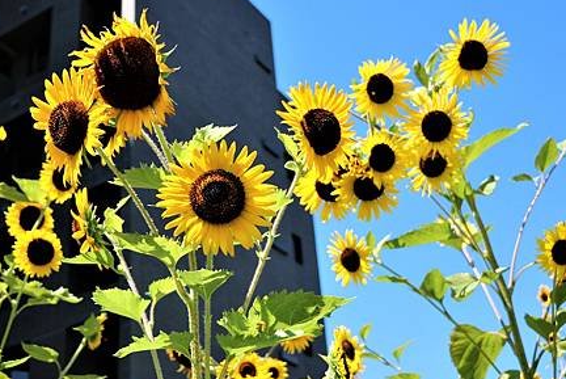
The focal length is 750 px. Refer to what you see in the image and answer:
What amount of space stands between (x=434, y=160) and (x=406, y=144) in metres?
0.16

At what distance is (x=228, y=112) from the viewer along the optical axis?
49.4 feet

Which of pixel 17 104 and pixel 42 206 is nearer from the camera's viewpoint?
pixel 42 206

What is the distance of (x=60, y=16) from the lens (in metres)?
14.5

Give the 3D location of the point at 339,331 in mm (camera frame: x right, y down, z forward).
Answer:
(204, 506, 2674)

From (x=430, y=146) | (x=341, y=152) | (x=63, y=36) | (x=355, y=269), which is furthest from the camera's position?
(x=63, y=36)

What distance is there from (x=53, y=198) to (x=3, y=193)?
0.46 meters

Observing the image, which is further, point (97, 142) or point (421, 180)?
point (421, 180)

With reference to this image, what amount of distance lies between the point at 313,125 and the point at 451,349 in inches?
42.0

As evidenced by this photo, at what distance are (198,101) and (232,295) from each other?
3.80 metres

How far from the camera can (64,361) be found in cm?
1119

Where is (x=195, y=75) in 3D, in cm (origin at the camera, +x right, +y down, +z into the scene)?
(-166, -217, 1426)

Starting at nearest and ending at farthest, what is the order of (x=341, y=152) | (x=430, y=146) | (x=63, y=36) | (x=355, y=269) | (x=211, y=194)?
(x=211, y=194)
(x=341, y=152)
(x=430, y=146)
(x=355, y=269)
(x=63, y=36)

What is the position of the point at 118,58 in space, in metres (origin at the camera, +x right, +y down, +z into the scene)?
(-0.32, -0.25, 1.45)

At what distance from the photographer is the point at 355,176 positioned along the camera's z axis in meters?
1.98

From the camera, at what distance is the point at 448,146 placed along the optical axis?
2.31 m

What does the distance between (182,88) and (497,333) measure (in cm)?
1168

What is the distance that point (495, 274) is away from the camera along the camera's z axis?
2.20 m

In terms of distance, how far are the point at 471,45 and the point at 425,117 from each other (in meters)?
0.41

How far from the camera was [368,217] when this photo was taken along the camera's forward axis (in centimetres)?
208

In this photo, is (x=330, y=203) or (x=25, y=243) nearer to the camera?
(x=330, y=203)

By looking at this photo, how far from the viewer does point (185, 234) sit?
1.40m

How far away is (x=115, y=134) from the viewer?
58.3 inches
